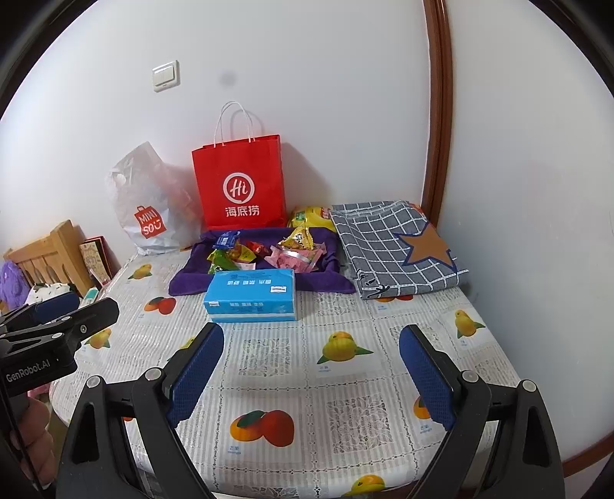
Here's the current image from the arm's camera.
the spot at (233, 209) distance from viewpoint	23.4 inches
depth at the spot at (384, 193)	28.0 inches
the spot at (236, 133) depth (from camera)	22.5 inches
camera-to-spot at (500, 249) distance	16.8 inches
